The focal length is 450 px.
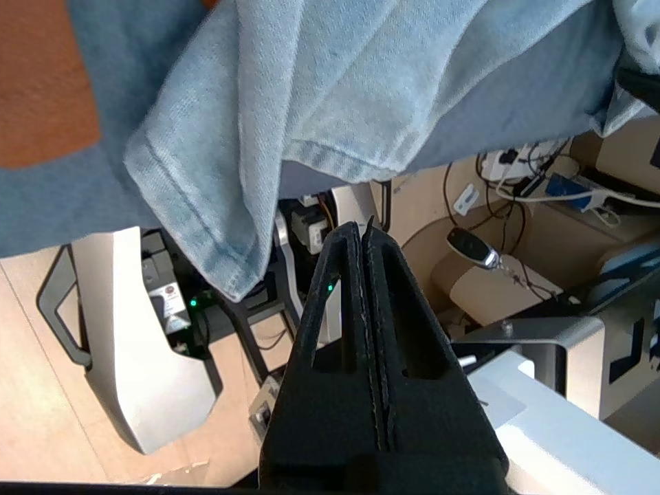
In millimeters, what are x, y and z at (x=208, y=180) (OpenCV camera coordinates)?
(-59, -33, 218)

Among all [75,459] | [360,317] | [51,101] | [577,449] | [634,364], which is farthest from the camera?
[75,459]

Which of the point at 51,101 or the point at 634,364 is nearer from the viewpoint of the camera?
the point at 51,101

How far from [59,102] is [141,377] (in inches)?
26.60

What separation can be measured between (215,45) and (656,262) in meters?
0.469

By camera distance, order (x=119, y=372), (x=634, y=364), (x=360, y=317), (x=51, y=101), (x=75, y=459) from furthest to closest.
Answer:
(x=75, y=459) > (x=119, y=372) > (x=634, y=364) > (x=51, y=101) > (x=360, y=317)

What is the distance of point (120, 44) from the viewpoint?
0.635 ft

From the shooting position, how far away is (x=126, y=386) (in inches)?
28.97

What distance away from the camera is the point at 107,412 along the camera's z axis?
0.787 metres

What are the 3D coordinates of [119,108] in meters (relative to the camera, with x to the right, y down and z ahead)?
(-0.097, -0.064, 0.205)

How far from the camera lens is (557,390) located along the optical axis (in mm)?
406

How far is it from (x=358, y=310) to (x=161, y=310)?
2.317 ft

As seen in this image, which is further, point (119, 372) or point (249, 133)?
point (119, 372)

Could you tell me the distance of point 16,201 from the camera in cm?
22.0

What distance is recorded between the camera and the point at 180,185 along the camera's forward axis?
0.212m

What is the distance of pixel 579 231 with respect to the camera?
1456mm

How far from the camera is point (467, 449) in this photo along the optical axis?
0.072 m

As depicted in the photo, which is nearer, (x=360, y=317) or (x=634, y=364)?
(x=360, y=317)

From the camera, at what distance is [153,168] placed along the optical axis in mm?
207

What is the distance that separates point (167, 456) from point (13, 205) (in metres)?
1.255

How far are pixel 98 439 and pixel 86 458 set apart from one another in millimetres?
62

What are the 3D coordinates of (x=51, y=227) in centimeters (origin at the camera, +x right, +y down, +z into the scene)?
(-15.0, -1.1, 23.7)

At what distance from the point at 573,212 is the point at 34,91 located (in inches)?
63.10
